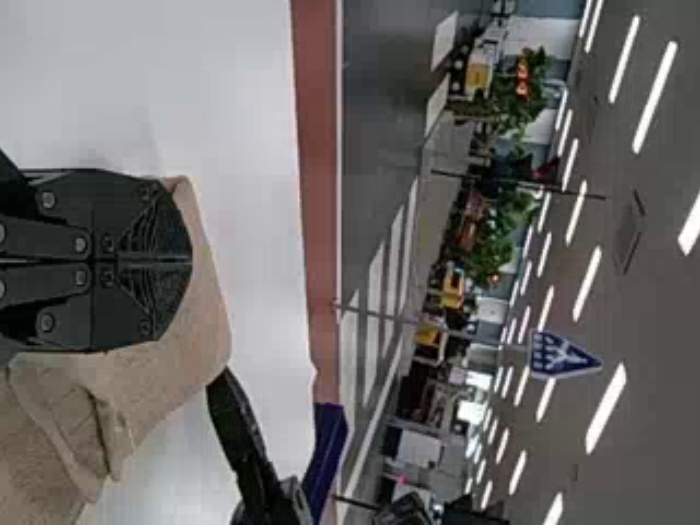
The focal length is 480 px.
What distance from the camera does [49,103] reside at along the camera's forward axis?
0.879 feet

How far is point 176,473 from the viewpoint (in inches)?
18.57

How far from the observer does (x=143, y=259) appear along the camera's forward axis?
16.1 centimetres

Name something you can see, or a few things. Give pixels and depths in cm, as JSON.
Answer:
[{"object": "towel", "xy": [204, 329], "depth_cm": 37.4}]

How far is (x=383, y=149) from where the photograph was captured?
437.0 centimetres

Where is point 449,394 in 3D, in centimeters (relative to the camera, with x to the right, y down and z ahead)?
(190.4, 253.7, 907.5)

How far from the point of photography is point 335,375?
419.5cm

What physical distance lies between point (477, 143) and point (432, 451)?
230.09 inches

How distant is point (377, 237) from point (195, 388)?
4382 millimetres

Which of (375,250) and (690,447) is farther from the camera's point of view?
(375,250)

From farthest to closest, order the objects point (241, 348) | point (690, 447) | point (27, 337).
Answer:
1. point (690, 447)
2. point (241, 348)
3. point (27, 337)

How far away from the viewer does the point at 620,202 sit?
5.785 m

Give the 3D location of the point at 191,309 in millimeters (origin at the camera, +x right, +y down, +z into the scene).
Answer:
(-117, 35, 351)

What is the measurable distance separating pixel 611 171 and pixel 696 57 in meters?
2.107

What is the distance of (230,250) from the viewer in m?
0.497

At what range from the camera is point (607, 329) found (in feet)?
17.831

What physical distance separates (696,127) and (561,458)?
4205mm

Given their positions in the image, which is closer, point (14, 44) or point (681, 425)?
point (14, 44)
